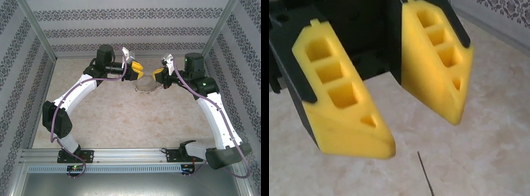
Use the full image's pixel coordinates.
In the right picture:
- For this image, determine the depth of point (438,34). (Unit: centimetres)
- 14.7 centimetres
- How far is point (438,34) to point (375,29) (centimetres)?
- 4.6 centimetres
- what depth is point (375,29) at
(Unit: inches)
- 7.0 inches
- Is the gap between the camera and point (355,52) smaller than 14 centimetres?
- no
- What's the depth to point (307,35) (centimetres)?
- 13.1 centimetres
